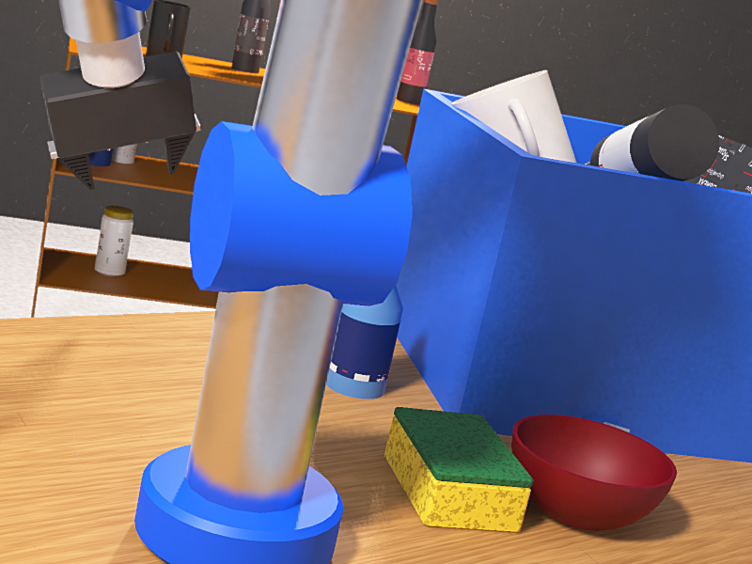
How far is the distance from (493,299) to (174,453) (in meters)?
0.30

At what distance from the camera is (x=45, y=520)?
0.72 meters

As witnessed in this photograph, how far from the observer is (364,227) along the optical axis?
657 millimetres

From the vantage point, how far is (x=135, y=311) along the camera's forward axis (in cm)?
323.7

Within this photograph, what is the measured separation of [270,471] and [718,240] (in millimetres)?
450

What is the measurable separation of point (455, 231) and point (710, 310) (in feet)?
0.70

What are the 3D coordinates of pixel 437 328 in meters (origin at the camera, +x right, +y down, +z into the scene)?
(0.052, 0.039, 1.058)

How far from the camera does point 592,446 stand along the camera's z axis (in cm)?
91.8

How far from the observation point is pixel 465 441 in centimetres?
85.5

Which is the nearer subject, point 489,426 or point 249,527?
point 249,527

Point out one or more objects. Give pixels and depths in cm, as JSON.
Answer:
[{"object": "bottle", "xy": [662, 145], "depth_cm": 99.8}]

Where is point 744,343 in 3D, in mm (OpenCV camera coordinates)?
(296, 49, 1010)

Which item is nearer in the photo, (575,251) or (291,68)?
(291,68)

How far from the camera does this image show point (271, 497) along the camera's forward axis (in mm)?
703

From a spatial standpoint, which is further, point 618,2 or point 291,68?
point 618,2

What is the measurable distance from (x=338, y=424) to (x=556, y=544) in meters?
0.20

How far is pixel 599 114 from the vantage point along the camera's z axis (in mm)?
4130

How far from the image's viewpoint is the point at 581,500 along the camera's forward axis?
32.22 inches
